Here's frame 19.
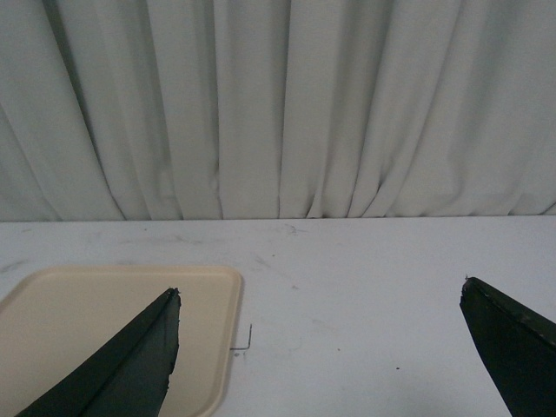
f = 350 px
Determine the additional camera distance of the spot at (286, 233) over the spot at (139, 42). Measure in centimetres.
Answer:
The spot at (286, 233) sits deeper in the scene than the spot at (139, 42), by 15 cm.
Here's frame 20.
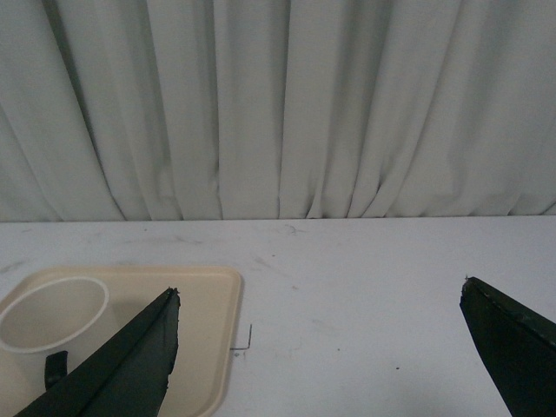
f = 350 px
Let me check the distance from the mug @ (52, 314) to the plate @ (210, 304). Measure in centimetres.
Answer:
The segment joining the mug @ (52, 314) and the plate @ (210, 304) has a length of 17 cm.
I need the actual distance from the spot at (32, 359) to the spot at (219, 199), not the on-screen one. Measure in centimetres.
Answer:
The estimated distance from the spot at (219, 199) to the spot at (32, 359) is 35 cm.
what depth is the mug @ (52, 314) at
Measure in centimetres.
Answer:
As far as I can tell, the mug @ (52, 314) is 36 cm from the camera.
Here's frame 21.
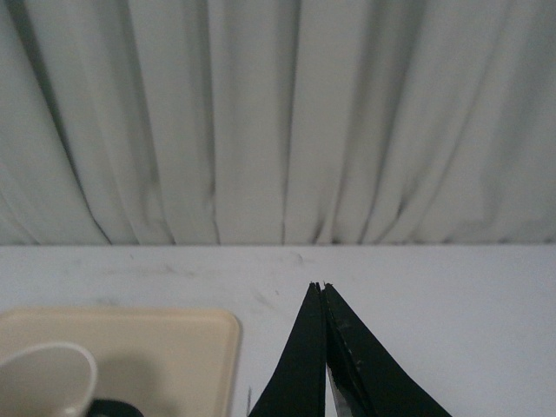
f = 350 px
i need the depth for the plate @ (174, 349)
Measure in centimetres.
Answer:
As far as I can tell, the plate @ (174, 349) is 38 cm from the camera.
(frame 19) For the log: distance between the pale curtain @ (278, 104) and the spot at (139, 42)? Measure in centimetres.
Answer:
The distance of the pale curtain @ (278, 104) from the spot at (139, 42) is about 20 cm.
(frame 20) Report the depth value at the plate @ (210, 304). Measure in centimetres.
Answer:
Relative to the camera, the plate @ (210, 304) sits at a depth of 45 cm.
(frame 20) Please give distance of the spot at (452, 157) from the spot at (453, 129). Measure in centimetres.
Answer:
The spot at (452, 157) and the spot at (453, 129) are 5 cm apart.
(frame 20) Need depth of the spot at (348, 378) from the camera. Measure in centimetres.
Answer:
The depth of the spot at (348, 378) is 36 cm.
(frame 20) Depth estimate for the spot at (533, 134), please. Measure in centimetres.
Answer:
From the lens, the spot at (533, 134) is about 52 cm away.
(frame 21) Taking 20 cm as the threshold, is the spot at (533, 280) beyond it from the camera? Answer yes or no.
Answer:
Yes
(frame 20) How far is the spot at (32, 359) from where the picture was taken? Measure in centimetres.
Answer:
The z-distance from the camera to the spot at (32, 359) is 29 cm.
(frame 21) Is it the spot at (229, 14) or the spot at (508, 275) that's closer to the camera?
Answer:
Of the spot at (229, 14) and the spot at (508, 275), the shallower in depth is the spot at (229, 14).
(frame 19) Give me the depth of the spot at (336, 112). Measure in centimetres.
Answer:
Along the camera's viewing axis, the spot at (336, 112) is 50 cm out.
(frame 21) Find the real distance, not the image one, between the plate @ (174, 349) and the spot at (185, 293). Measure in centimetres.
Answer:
The plate @ (174, 349) and the spot at (185, 293) are 9 cm apart.
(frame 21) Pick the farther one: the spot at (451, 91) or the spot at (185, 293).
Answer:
Looking at the spot at (451, 91) and the spot at (185, 293), the one further back is the spot at (185, 293).
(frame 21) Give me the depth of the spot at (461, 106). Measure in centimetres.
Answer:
As far as I can tell, the spot at (461, 106) is 40 cm from the camera.
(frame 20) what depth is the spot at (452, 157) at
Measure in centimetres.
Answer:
Seen from the camera, the spot at (452, 157) lies at a depth of 55 cm.
